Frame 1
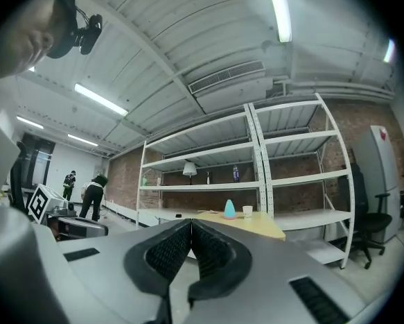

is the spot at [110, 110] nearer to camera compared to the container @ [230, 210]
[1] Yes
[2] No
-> 2
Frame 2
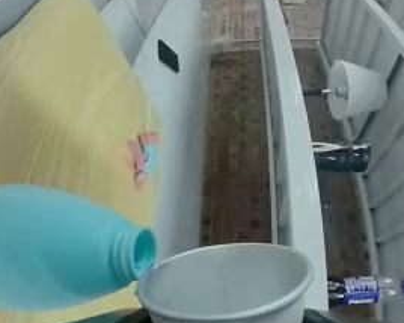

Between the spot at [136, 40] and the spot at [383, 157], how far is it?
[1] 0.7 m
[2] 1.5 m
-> 2
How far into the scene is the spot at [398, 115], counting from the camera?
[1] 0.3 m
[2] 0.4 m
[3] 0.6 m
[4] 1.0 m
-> 3
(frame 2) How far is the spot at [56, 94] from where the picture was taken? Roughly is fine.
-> 0.2 m
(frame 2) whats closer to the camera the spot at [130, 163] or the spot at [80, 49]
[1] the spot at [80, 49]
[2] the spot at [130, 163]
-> 1
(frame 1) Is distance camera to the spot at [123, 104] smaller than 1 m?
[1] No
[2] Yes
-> 1
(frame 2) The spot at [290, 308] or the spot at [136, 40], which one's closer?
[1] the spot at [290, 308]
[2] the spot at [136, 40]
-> 1
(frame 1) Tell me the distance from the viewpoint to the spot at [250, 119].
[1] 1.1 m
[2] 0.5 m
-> 1
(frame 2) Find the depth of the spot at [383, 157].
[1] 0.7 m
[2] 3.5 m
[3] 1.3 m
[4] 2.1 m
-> 1
